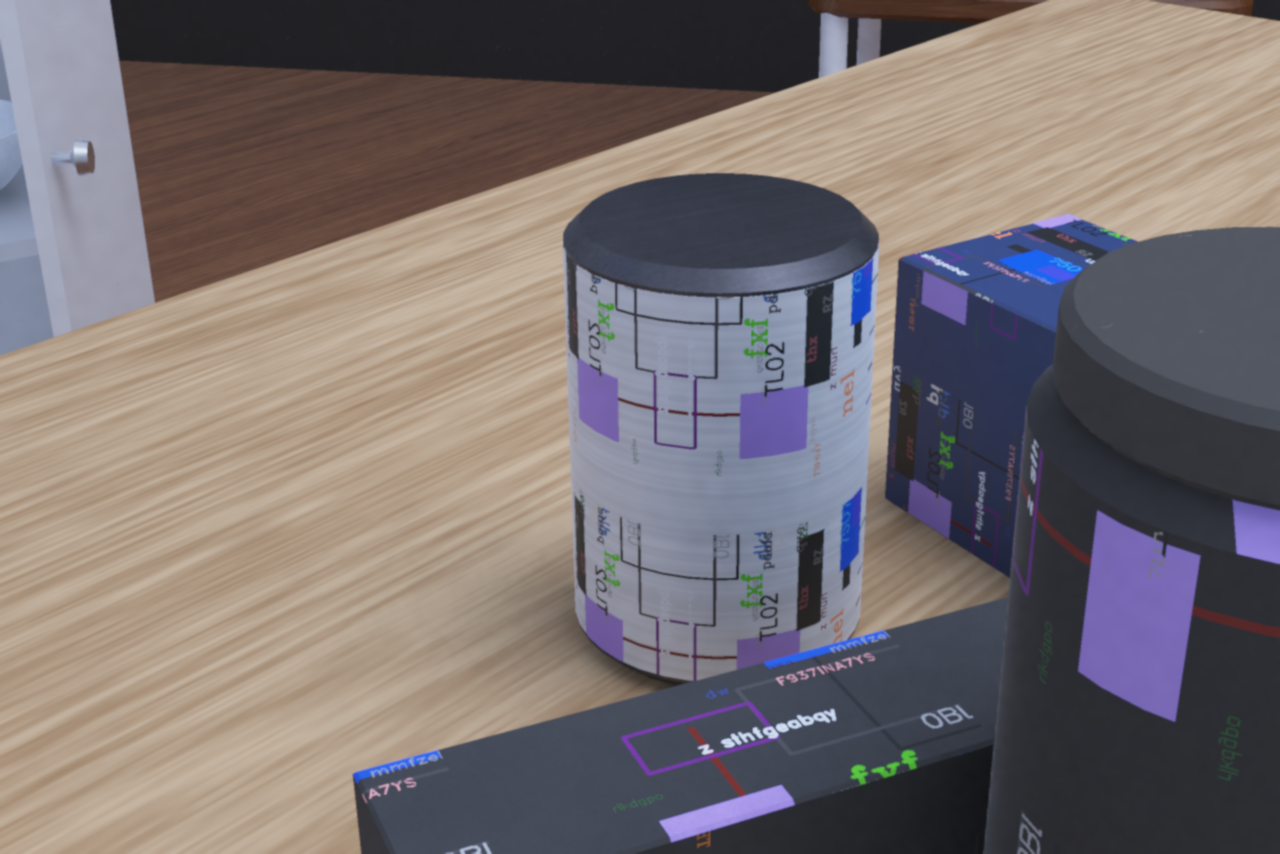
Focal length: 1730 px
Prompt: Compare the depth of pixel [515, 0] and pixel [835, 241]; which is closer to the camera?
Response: pixel [835, 241]

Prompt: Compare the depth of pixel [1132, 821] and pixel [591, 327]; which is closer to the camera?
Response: pixel [1132, 821]

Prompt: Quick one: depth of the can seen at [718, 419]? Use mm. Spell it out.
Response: three hundred eighty-seven millimetres

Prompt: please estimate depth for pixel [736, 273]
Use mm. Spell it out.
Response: three hundred seventy-five millimetres

